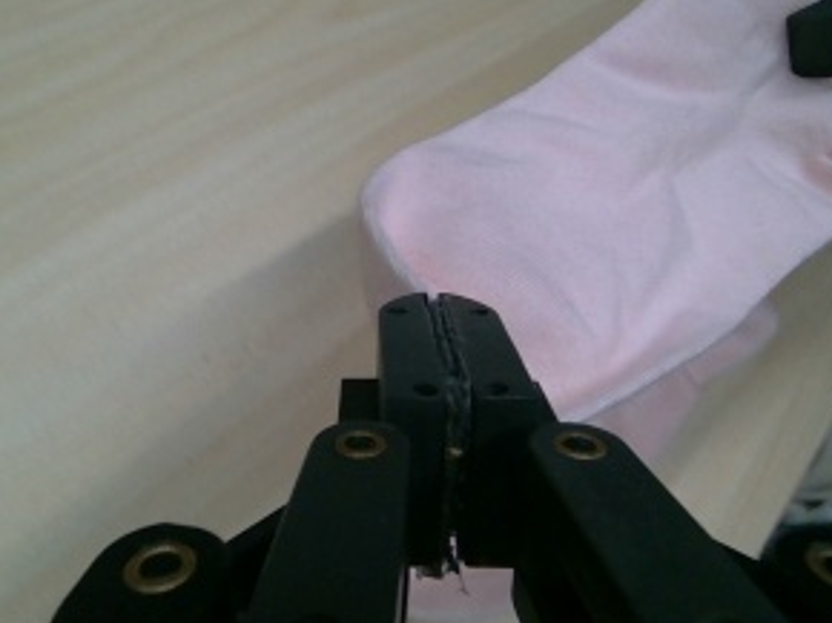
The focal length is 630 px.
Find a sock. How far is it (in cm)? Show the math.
Position in the image: (644, 216)
Opposite edges: (574, 58), (744, 313)
Apparent size = sqrt((744 - 574)**2 + (313 - 58)**2) = 306 px
Real size ~ 7.8 cm
Distance from the camera = focal length * real size / apparent size = 630 * 7.8 / 306 = 16.1 cm
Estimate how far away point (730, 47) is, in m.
0.168
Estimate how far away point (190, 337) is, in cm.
17.8
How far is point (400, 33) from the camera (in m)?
0.259
